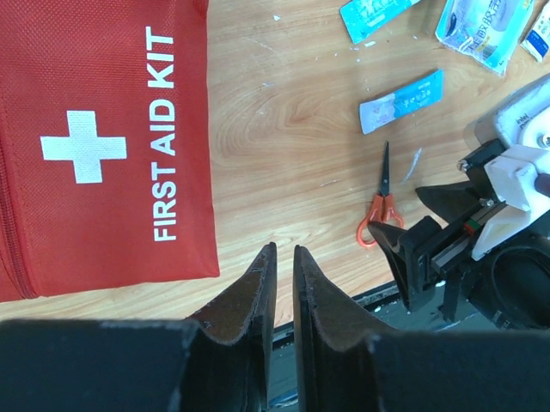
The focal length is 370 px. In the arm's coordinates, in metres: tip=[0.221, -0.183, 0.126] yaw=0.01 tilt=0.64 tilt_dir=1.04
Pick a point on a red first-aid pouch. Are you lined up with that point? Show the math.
Red first-aid pouch: pixel (67, 85)
Spot straight below the gripper: (221, 176)
Gap right in the image ≈ -0.077 m
Gap up in the image ≈ 0.061 m
Image right, in the arm's axes = (cos(yaw), sin(yaw)) = (cos(0.01), sin(0.01)) = (1.000, 0.010)
Image up, in the arm's axes = (-sin(yaw), cos(yaw)) = (-0.010, 1.000)
Move = gap right × image right + gap up × image up = -0.077 × (1.000, 0.010) + 0.061 × (-0.010, 1.000) = (-0.078, 0.060) m
Target = tip + move = (0.221, -0.183) + (-0.078, 0.060) = (0.143, -0.123) m
Length of the move = √((-0.078)² + 0.060²) = 0.098 m
Lined up (within 0.02 m)? 0.098 ≥ 0.02, so no
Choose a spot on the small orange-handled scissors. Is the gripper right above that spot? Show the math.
Small orange-handled scissors: pixel (383, 214)
Spot straight below the gripper: (221, 176)
Gap right in the image ≈ 0.136 m
Gap up in the image ≈ -0.043 m
Image right, in the arm's axes = (cos(yaw), sin(yaw)) = (cos(0.01), sin(0.01)) = (1.000, 0.010)
Image up, in the arm's axes = (-sin(yaw), cos(yaw)) = (-0.010, 1.000)
Move = gap right × image right + gap up × image up = 0.136 × (1.000, 0.010) + (-0.043) × (-0.010, 1.000) = (0.136, -0.042) m
Target = tip + move = (0.221, -0.183) + (0.136, -0.042) = (0.357, -0.225) m
Length of the move = √(0.136² + (-0.042)²) = 0.142 m
Lined up (within 0.02 m)? 0.142 ≥ 0.02, so no
